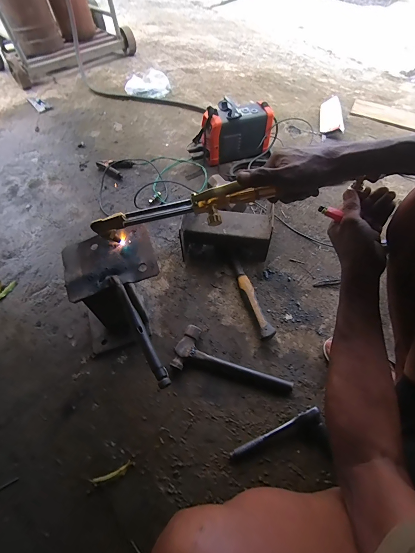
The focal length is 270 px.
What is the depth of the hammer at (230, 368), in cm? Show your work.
Edge pixels: (184, 332), (288, 394)
Real span across the line of sight ~ 27.9 cm
Span in pixels = sqrt((288 - 184)**2 + (394 - 332)**2) = 121 px
Distance = focal length * real span / span in pixels = 270 * 27.9 / 121 = 62.3 cm
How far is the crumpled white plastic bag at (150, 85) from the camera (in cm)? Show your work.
Edge pixels: (125, 84), (171, 89)
Real span across the line of sight ~ 23.9 cm
Span in pixels = sqrt((171 - 125)**2 + (89 - 84)**2) = 46 px
Distance = focal length * real span / span in pixels = 270 * 23.9 / 46 = 140.3 cm
